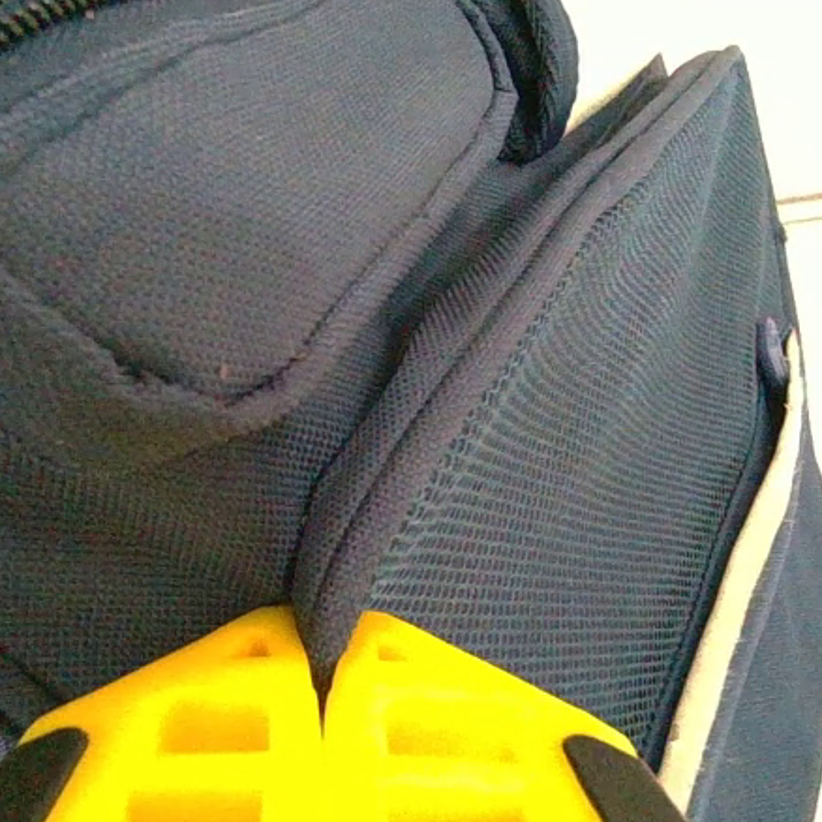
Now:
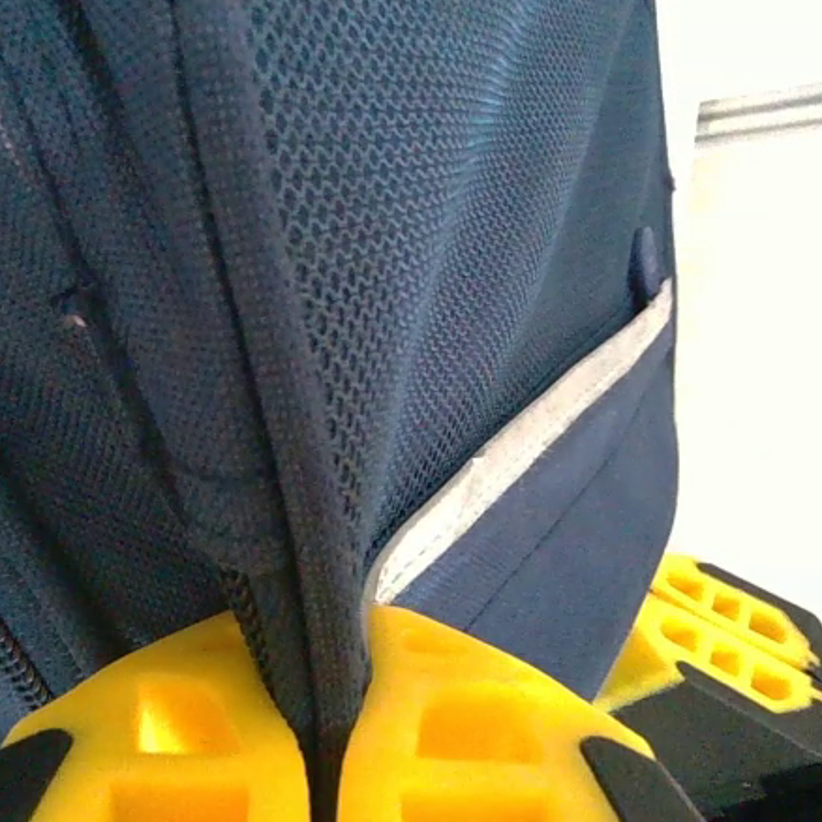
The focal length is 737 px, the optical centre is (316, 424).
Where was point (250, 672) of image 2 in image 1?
on the gripper
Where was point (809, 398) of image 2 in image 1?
out of view
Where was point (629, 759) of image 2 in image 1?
on the gripper
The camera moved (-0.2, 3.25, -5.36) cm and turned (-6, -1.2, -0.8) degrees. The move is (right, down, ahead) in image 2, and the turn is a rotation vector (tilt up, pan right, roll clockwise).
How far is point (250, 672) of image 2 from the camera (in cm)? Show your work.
In image 1: it moves with the camera, so can't triangulate
Estimated depth ≈ 7.5 cm
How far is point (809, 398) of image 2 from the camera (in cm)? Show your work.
In image 1: out of view, so can't triangulate
Estimated depth ≈ 65.6 cm
